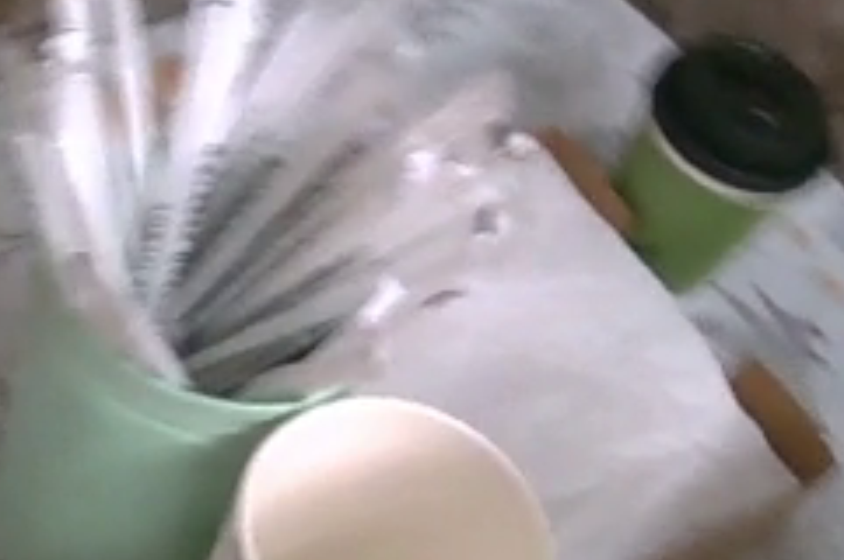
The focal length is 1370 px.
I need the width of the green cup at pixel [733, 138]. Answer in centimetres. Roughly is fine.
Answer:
10
